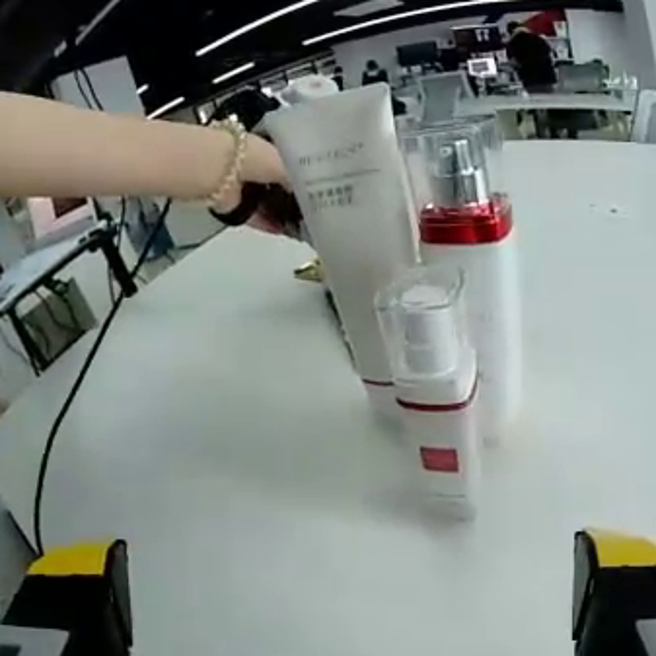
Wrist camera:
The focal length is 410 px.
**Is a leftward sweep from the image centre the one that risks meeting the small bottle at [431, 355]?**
No.

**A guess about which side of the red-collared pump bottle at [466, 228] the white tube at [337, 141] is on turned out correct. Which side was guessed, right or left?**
Left.

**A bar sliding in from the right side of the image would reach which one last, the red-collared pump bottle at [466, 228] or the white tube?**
The white tube.

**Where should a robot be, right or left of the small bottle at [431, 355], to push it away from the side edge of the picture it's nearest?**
Right.

